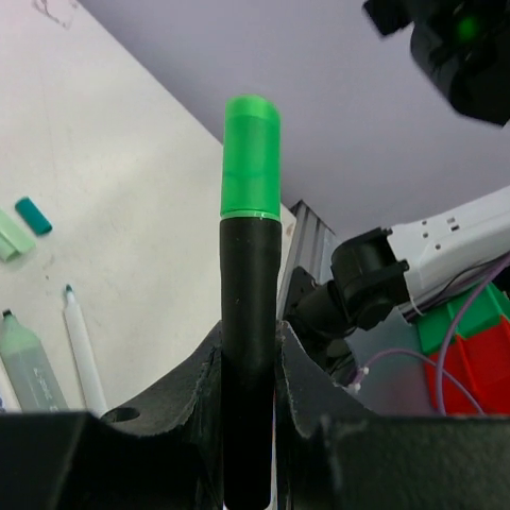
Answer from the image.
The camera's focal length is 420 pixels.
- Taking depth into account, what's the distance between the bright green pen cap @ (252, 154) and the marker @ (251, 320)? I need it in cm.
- 4.1 centimetres
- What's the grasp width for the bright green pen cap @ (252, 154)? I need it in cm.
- 1.5 centimetres
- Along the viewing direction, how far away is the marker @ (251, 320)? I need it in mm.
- 105 millimetres
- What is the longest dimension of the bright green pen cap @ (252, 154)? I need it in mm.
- 32 millimetres
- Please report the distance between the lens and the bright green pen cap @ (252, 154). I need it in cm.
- 10.3 centimetres
